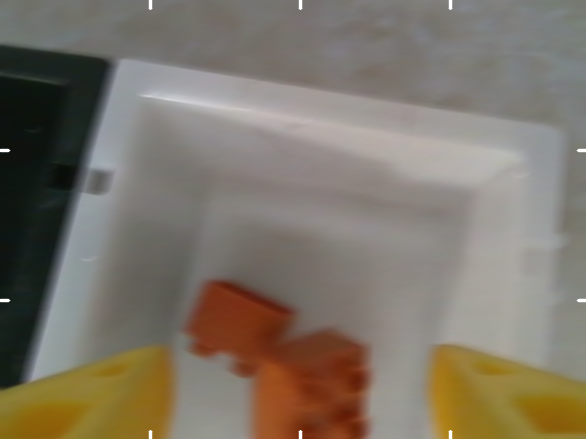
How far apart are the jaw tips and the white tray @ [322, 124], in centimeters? approx. 6.2 centimeters
